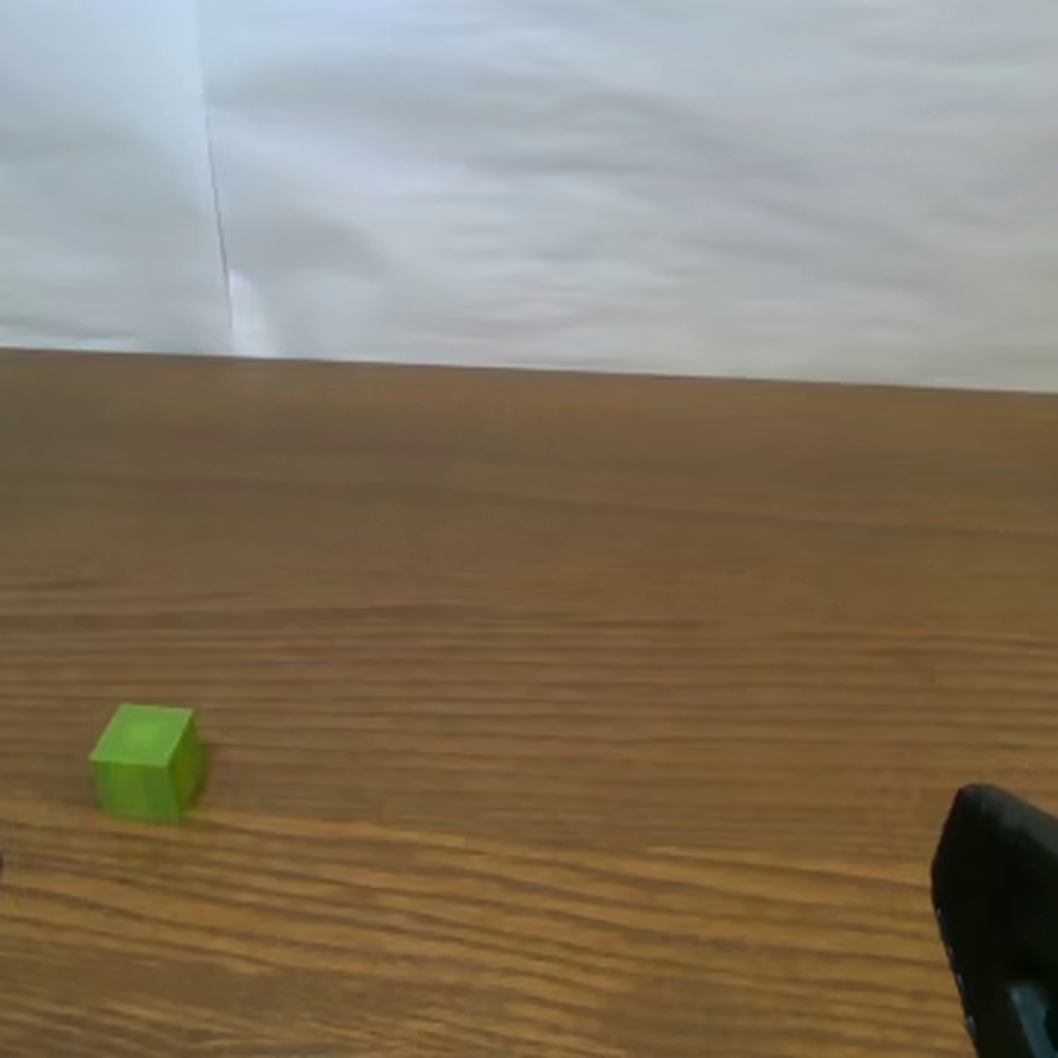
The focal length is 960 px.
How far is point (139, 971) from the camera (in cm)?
27.1
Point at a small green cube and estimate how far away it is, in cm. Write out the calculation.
Pixel: (148, 753)
Edge pixels: (93, 753), (201, 769)
Span in pixels = √((201 − 93)² + (769 − 753)²) = 109 px
Actual span ≈ 3.5 cm
Distance = focal length × actual span / span in pixels = 960 × 3.5 / 109 = 30.8 cm
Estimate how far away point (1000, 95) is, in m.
0.52
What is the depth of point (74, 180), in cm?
60.0
